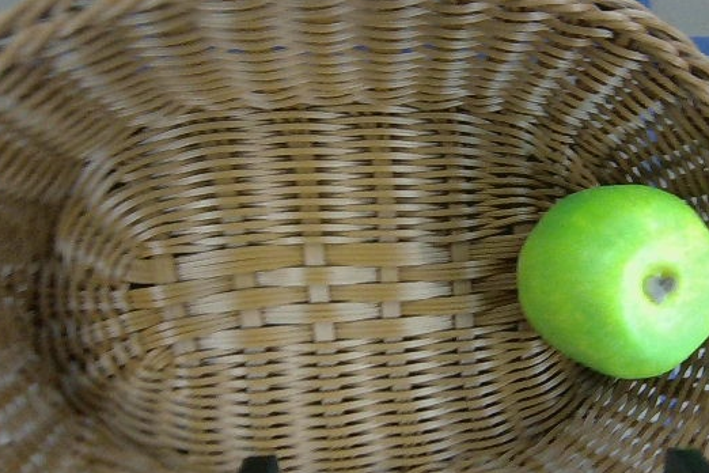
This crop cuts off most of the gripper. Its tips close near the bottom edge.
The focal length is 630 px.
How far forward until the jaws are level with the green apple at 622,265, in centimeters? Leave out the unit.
8.5
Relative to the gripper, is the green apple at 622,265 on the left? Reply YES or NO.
NO
